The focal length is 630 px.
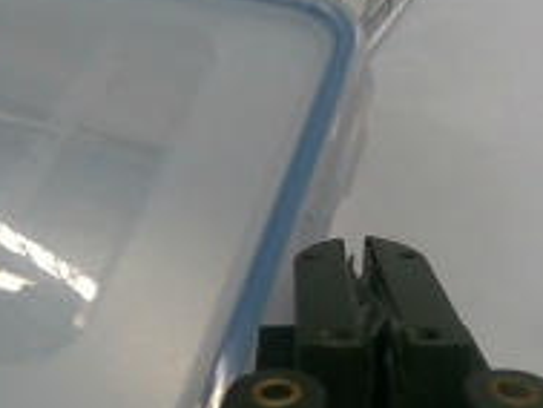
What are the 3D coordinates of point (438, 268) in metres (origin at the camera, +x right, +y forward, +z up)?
(0.049, 0.182, -0.019)

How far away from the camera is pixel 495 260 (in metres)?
0.18

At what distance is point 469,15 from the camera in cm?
25.2

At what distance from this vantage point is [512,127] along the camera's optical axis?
0.21 m

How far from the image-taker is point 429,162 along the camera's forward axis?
0.21 m

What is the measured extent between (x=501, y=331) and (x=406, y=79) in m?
0.10

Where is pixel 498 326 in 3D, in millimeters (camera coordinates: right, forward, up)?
(64, 171, -34)

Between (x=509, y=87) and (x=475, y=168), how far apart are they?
1.67 inches

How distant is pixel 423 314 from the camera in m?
0.08

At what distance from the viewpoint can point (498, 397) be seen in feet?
0.22

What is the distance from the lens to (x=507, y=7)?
254mm

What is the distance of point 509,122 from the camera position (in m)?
0.22

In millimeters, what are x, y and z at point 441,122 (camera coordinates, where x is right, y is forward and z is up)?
(59, 217, 28)

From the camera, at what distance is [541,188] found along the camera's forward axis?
0.20m

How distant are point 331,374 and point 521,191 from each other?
14.4 centimetres
